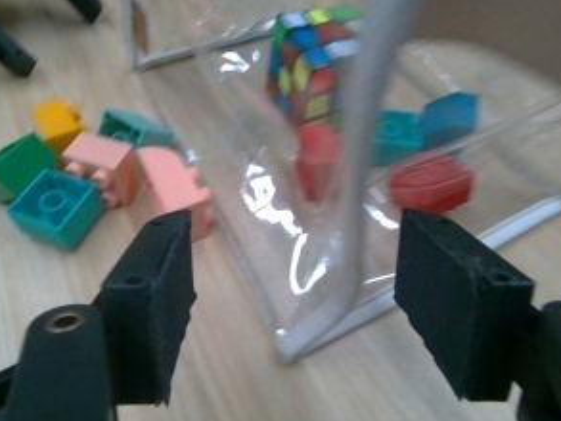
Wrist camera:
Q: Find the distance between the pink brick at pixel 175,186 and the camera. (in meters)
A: 0.204 m
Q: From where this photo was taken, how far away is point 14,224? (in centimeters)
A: 22.1 cm
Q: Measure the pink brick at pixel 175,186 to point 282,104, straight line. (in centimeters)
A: 11.0 cm
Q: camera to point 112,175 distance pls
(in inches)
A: 8.3 in
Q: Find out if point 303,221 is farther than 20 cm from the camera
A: yes
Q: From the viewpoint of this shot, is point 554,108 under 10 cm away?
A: no
